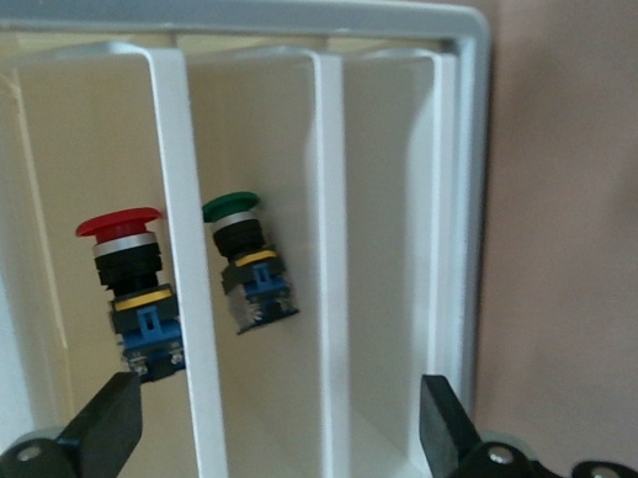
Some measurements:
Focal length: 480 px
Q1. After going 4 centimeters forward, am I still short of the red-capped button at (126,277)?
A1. yes

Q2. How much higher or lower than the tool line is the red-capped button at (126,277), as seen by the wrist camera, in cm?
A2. 2.9 up

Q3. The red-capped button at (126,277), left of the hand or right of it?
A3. left

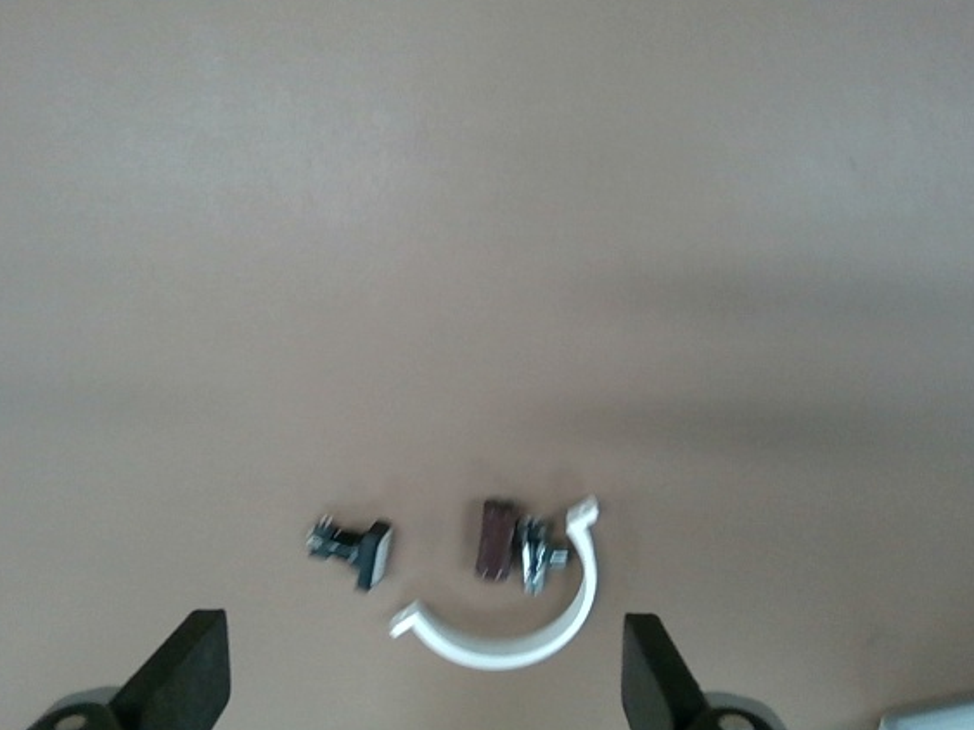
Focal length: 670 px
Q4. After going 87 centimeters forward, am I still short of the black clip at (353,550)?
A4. no

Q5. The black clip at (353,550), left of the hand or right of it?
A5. left

